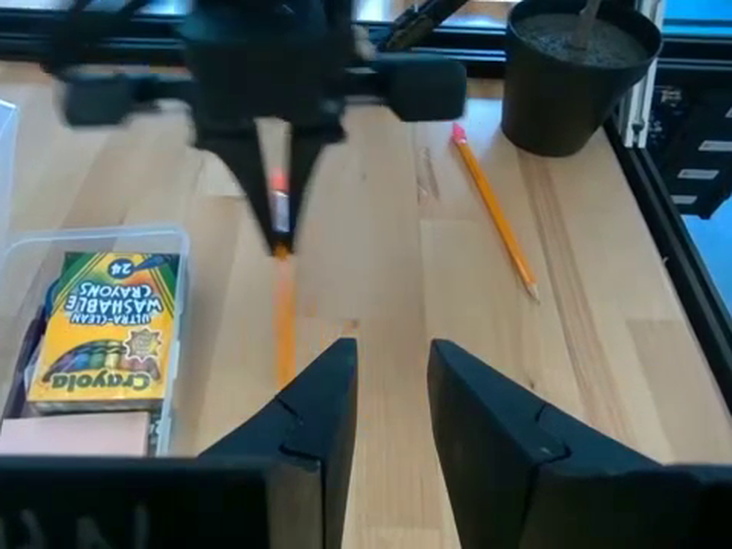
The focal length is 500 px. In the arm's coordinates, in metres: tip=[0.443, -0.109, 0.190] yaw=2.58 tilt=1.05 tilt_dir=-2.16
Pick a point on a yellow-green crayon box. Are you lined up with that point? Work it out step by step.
Yellow-green crayon box: at (113, 313)
Spot straight below the gripper: below the picture
Offset right in the picture: about -0.142 m
Offset up in the picture: about 0.115 m
Picture right, in the arm's axes = (cos(yaw), sin(yaw)) = (cos(2.58), sin(2.58)) = (-0.846, 0.533)
Picture up, in the arm's axes = (-sin(yaw), cos(yaw)) = (-0.533, -0.846)
Move = offset right * picture right + offset up * picture up = -0.142 * (-0.846, 0.533) + 0.115 * (-0.533, -0.846) = (0.059, -0.173) m
Goal = tip + move = (0.443, -0.109) + (0.059, -0.173) = (0.502, -0.282) m
Length of the move = sqrt(0.059^2 + (-0.173)^2) = 0.183 m
Lined up (within 0.02 m)? 0.183 >= 0.02, so no
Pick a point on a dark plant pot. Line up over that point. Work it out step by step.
Dark plant pot: at (580, 77)
Spot straight below the gripper: below the picture
Offset right in the picture: about 0.168 m
Offset up in the picture: about 0.297 m
Picture right, in the arm's axes = (cos(yaw), sin(yaw)) = (cos(2.58), sin(2.58)) = (-0.846, 0.533)
Picture up, in the arm's axes = (-sin(yaw), cos(yaw)) = (-0.533, -0.846)
Move = offset right * picture right + offset up * picture up = 0.168 * (-0.846, 0.533) + 0.297 * (-0.533, -0.846) = (-0.300, -0.162) m
Goal = tip + move = (0.443, -0.109) + (-0.300, -0.162) = (0.143, -0.271) m
Length of the move = sqrt((-0.300)^2 + (-0.162)^2) = 0.341 m
Lined up already (within 0.02 m)? 0.341 >= 0.02, so no
